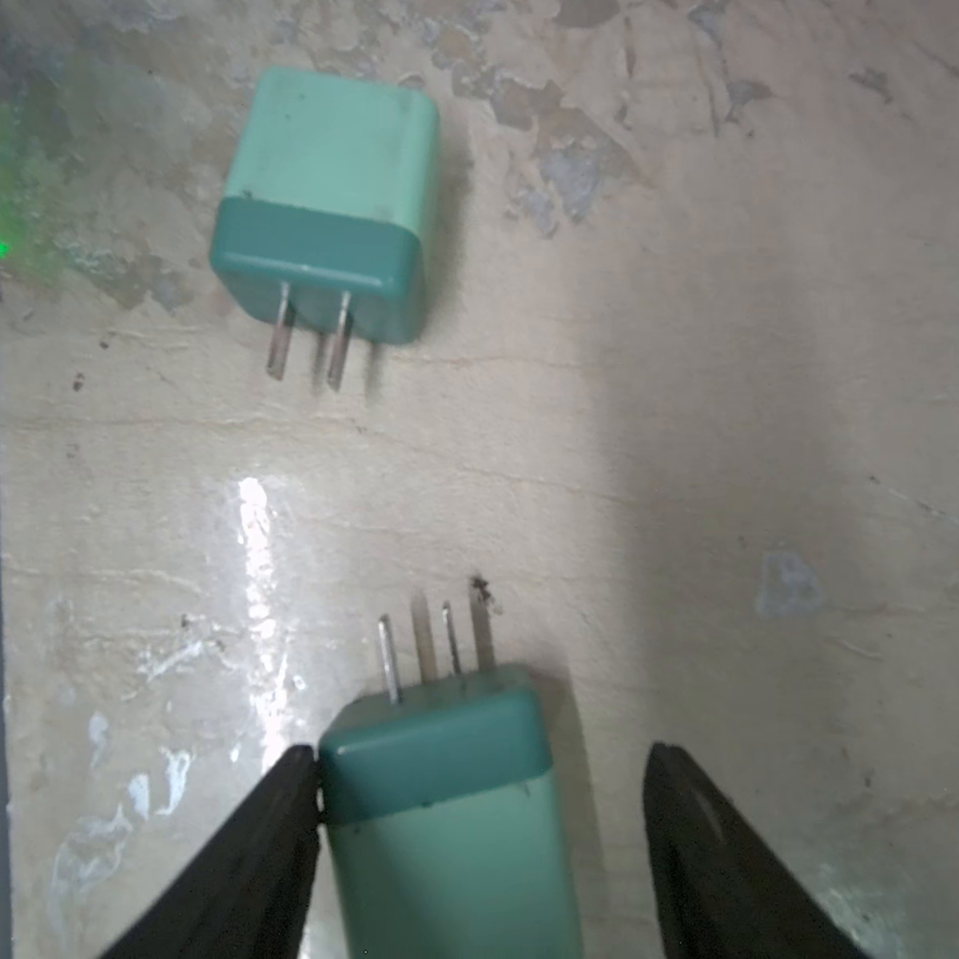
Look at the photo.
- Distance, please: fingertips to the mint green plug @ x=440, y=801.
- 0.9 cm.
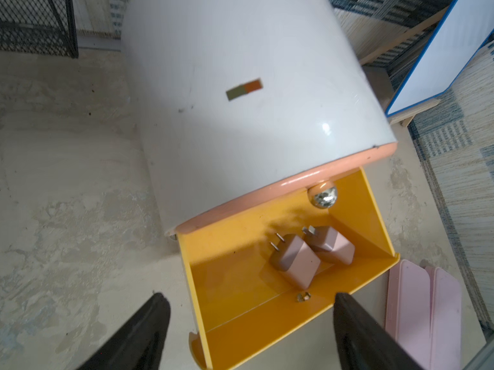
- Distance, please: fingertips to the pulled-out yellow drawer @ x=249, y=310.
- 16.3 cm.
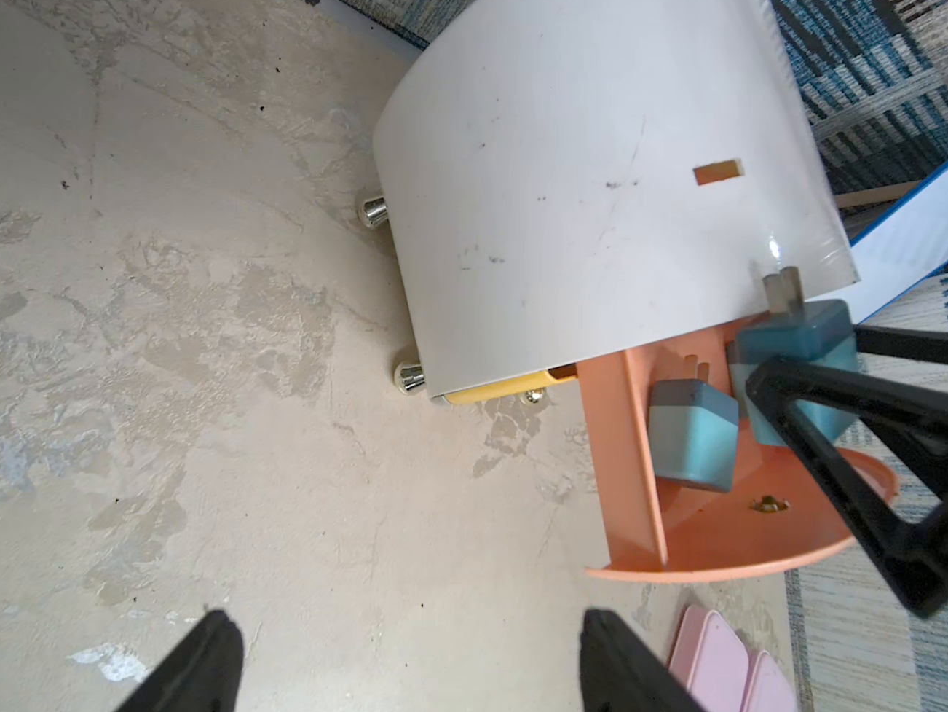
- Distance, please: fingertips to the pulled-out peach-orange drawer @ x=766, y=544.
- 19.3 cm.
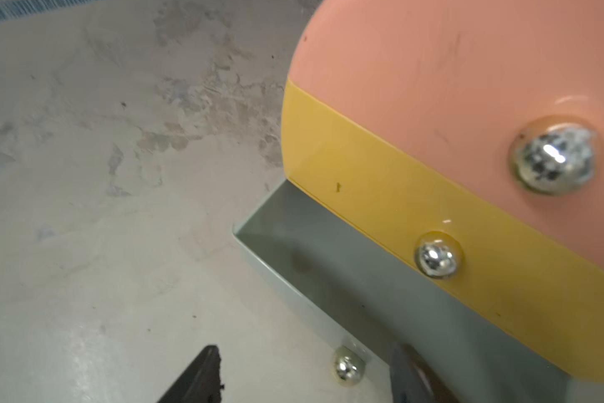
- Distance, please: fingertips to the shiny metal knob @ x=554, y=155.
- 9.4 cm.
